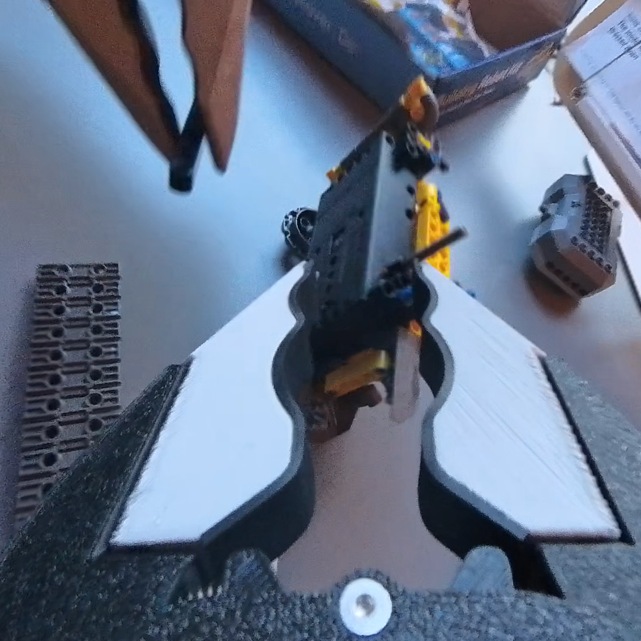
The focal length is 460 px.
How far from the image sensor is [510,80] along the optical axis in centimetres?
43.1

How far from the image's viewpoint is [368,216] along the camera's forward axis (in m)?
0.163

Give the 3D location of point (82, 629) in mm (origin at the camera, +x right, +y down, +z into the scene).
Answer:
(-27, 36, 57)

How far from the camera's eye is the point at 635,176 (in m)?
0.295

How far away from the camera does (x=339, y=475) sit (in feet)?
0.753

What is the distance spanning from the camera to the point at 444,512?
0.231ft

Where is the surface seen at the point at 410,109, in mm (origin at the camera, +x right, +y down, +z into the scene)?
(41, -93, 196)

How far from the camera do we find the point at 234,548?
2.59 inches

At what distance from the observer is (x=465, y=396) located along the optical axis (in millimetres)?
84

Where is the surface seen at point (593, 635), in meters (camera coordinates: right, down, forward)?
(0.030, 0.034, 0.047)

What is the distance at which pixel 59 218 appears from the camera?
0.894 ft

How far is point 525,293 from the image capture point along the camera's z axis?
32.0 centimetres
